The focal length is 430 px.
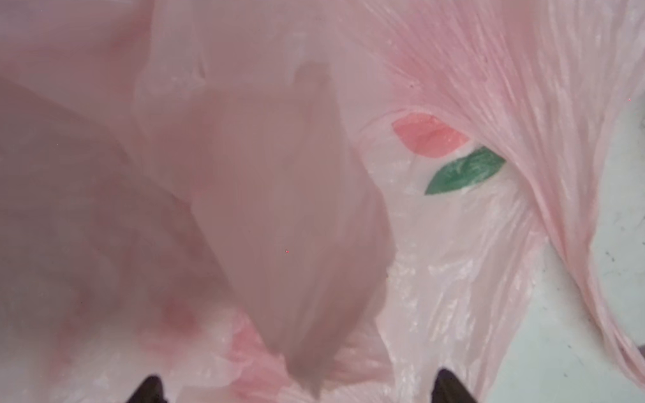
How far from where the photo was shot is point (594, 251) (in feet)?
0.550

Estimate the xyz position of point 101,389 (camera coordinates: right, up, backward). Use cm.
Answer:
(-6.8, -5.3, -13.3)

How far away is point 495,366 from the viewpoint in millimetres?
167

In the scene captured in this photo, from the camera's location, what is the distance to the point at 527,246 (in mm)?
159

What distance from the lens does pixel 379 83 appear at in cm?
13.1

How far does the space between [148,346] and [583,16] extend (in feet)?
0.502

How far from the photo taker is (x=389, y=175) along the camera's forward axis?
14.0cm

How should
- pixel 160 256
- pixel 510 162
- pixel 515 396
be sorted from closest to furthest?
pixel 160 256, pixel 510 162, pixel 515 396

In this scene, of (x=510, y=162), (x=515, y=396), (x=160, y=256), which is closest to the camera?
(x=160, y=256)

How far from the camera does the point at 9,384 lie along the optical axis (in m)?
0.126

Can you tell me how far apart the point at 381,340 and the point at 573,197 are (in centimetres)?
8.2

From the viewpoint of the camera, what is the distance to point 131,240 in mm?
125

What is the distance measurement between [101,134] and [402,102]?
0.295ft

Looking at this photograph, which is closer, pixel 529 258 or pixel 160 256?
pixel 160 256

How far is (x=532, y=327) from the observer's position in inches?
6.59

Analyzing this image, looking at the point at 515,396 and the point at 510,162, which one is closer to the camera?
the point at 510,162

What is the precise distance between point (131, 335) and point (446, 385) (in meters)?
0.091

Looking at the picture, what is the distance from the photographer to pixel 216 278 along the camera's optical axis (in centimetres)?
13.4

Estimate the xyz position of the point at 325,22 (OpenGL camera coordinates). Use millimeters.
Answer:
(1, 49, -121)

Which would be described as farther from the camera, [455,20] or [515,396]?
[515,396]

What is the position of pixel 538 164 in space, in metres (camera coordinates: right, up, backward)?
(0.073, 0.013, -0.153)

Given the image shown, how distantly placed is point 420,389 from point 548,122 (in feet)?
0.310

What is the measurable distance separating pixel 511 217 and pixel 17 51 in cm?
15.9
